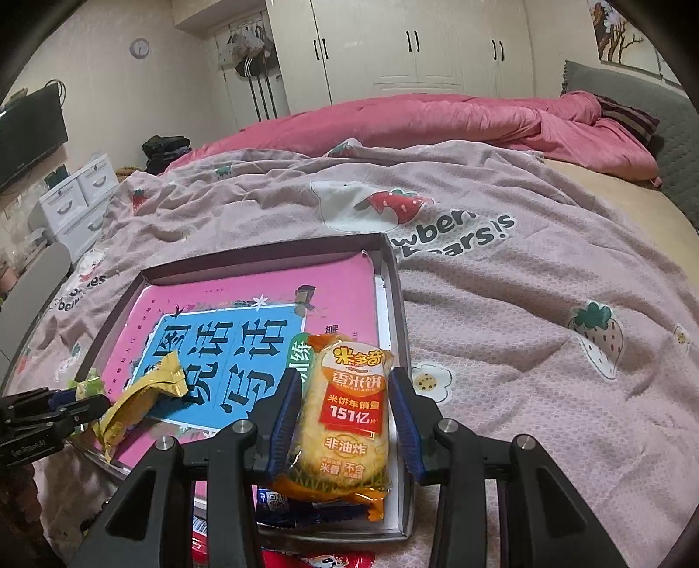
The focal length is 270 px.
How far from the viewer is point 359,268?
0.235 m

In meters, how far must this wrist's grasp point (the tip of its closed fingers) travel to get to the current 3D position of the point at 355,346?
0.017

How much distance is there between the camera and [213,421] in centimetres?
15.5

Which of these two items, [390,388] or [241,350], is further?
[241,350]

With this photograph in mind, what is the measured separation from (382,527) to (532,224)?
0.976ft

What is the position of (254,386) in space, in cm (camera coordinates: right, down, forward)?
(-6.4, 5.6, 17.2)

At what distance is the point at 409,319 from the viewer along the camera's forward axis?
0.652 ft

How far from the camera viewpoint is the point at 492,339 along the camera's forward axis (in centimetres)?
16.4

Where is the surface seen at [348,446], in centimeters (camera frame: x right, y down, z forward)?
(0.1, 5.2, 9.0)

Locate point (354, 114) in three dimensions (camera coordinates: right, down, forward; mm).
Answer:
(20, -478, 549)

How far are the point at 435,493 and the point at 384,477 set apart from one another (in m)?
0.052

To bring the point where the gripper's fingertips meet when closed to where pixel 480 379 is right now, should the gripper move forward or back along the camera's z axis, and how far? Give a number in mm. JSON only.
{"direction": "forward", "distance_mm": 23}

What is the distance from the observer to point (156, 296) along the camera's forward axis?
265 mm

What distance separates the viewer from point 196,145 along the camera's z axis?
80.51 inches

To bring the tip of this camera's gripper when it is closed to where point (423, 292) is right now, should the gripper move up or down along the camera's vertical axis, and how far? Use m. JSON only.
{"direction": "up", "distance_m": 0.047}

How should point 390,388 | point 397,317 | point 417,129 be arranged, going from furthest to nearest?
point 417,129 → point 397,317 → point 390,388

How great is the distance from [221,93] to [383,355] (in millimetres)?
3553

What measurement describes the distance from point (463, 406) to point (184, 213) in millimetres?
482

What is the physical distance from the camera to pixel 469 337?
6.75 inches

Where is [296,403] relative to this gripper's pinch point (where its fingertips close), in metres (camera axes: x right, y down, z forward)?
(-0.021, 0.002, -0.030)

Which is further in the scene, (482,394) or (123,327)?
(123,327)

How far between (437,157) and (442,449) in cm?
43.9

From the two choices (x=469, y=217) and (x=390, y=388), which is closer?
(x=390, y=388)

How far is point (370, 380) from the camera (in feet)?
0.381

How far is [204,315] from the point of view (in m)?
0.232

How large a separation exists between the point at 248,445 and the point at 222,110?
11.695ft

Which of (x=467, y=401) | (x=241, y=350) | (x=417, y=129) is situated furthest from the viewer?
(x=417, y=129)
